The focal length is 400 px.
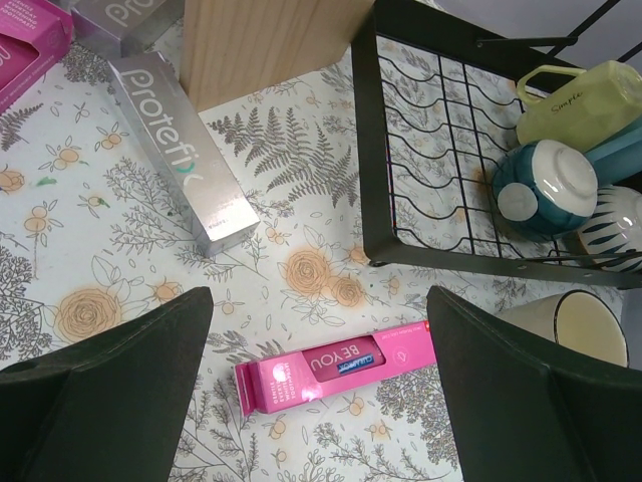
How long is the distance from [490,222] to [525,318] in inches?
4.74

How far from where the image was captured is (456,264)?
36.3 cm

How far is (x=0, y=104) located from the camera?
11.49 inches

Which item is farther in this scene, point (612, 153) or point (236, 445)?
point (612, 153)

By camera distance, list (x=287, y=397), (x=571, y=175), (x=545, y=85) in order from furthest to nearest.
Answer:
(x=545, y=85) → (x=571, y=175) → (x=287, y=397)

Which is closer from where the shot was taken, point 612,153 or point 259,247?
point 259,247

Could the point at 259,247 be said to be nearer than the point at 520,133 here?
Yes

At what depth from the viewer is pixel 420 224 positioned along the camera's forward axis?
0.410 metres

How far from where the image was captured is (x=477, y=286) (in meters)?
0.419

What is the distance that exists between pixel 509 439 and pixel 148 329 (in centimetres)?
8.7

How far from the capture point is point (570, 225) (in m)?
0.402

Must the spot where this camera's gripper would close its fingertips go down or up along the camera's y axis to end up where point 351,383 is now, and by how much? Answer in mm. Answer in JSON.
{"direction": "down", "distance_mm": 85}

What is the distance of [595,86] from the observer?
407 millimetres

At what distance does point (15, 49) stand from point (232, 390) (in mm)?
305

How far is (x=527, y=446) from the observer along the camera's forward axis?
0.251 ft

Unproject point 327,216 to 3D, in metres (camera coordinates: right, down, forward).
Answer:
(0.006, -0.028, 0.377)

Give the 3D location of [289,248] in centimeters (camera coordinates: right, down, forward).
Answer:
(-2.8, 0.3, 35.1)

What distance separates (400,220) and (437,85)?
19.4cm

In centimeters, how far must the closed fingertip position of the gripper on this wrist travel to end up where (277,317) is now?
18.6

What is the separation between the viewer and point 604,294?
49.3cm

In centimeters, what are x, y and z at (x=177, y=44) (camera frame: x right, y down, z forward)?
(-13.9, -19.3, 37.7)

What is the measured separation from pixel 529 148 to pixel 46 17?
17.86 inches

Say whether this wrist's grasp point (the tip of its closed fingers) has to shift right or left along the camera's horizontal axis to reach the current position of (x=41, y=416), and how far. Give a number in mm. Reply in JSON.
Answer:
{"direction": "left", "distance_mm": 42}

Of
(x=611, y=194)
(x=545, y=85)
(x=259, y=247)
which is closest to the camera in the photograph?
(x=259, y=247)

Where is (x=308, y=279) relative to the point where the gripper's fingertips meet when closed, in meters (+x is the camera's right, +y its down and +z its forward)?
(-0.010, 0.011, 0.199)

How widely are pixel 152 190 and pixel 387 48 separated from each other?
32.0cm

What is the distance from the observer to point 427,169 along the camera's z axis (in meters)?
0.430
